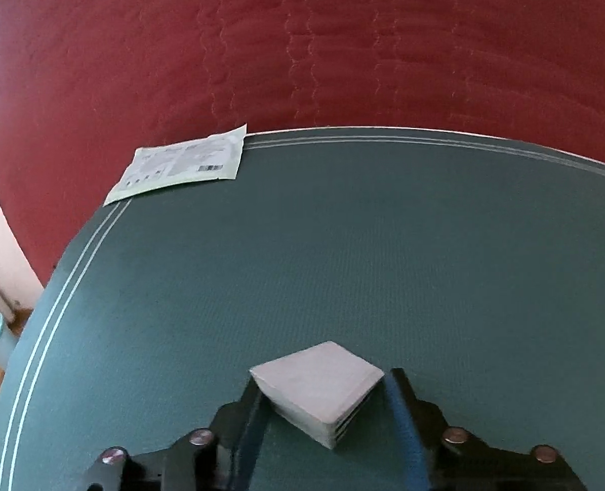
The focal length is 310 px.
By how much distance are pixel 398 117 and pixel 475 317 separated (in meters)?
0.297

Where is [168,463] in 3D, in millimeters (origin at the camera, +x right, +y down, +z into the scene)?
(-35, 51, 58)

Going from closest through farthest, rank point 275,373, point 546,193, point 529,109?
point 275,373 < point 546,193 < point 529,109

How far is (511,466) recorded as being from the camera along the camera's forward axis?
49mm

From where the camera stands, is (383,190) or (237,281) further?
(383,190)

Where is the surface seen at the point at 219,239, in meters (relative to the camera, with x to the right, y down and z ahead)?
(-0.055, -0.005, 0.204)

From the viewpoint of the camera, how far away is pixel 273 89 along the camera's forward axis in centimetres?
34.1

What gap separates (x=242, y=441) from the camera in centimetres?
7.1

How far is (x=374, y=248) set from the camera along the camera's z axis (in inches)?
7.18

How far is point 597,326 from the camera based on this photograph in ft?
0.387

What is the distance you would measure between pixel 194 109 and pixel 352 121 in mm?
195

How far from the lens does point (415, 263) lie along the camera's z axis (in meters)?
0.170

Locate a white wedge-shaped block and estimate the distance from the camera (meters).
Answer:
[319,393], 0.096 meters

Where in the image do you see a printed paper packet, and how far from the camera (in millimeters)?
(180, 168), 284 millimeters

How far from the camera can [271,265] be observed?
180 mm

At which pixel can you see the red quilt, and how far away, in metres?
[329, 42], 0.306 metres

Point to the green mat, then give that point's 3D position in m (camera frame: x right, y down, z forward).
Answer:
(380, 254), at (0.045, 0.005, 0.178)

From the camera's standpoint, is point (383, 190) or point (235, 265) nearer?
point (235, 265)

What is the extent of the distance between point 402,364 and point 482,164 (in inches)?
9.02

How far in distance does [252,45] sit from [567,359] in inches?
15.81

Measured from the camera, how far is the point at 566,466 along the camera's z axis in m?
0.041
